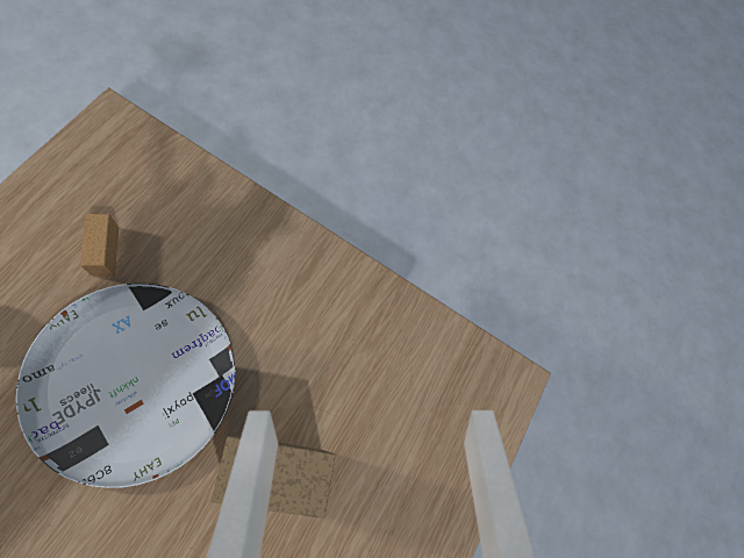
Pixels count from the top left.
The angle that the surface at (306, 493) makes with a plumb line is 90 deg.
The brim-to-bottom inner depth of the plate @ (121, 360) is 0.5 in.
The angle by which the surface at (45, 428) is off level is 20 deg.
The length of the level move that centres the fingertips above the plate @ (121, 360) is 6.7 in.
